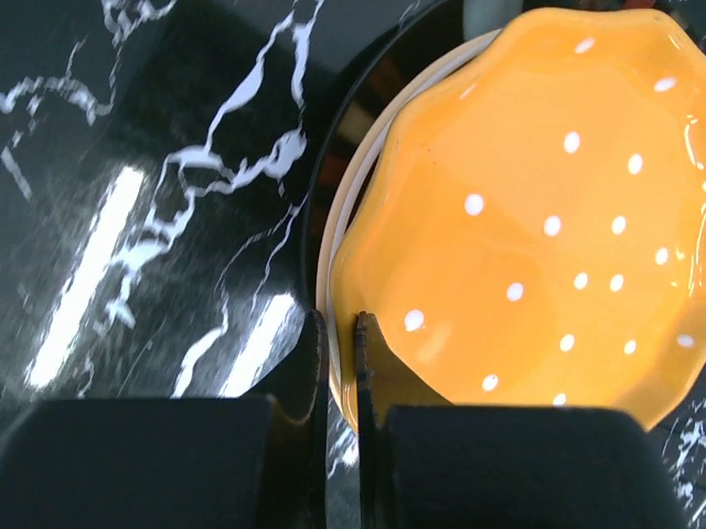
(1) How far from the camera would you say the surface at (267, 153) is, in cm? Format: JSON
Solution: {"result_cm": 17.6}
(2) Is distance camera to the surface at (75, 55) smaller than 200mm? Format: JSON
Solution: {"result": true}
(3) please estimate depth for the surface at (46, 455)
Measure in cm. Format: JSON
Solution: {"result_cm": 3.1}
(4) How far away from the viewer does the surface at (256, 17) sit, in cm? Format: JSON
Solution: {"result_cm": 16.1}
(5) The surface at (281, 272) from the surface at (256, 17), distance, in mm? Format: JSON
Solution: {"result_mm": 102}
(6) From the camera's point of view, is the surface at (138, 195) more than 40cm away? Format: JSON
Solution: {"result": false}
